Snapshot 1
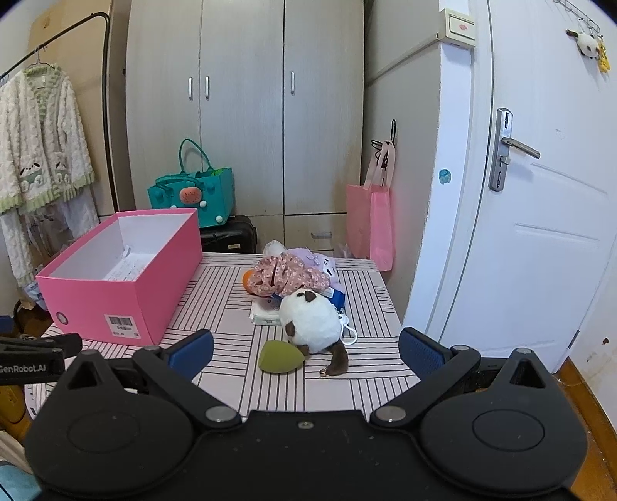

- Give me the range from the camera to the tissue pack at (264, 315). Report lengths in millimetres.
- 408 millimeters
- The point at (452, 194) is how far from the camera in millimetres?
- 643 millimeters
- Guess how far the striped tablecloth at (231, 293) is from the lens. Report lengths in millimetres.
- 486 millimeters
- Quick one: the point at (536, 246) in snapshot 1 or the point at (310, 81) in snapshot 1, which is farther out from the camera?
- the point at (310, 81) in snapshot 1
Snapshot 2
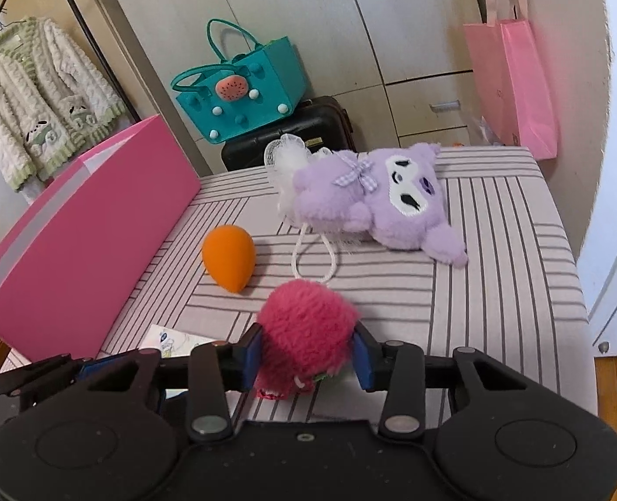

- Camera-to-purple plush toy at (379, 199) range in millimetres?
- 196 millimeters
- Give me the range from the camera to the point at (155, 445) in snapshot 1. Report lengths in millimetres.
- 42 millimeters
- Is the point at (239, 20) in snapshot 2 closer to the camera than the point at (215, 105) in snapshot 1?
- yes
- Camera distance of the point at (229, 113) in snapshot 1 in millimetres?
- 1052 millimeters
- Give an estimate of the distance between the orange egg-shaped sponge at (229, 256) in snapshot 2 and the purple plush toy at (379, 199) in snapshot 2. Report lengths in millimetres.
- 107 millimeters
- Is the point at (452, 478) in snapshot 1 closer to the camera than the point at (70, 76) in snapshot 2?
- yes
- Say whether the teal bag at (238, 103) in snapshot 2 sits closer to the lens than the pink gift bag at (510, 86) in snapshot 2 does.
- no
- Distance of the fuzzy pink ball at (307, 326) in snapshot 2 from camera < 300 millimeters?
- yes
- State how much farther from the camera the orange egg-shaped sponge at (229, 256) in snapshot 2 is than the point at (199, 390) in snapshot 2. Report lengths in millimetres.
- 153 millimeters
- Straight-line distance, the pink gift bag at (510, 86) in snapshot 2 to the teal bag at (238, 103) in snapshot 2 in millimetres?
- 665 millimeters
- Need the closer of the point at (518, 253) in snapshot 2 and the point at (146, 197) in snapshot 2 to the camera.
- the point at (518, 253) in snapshot 2
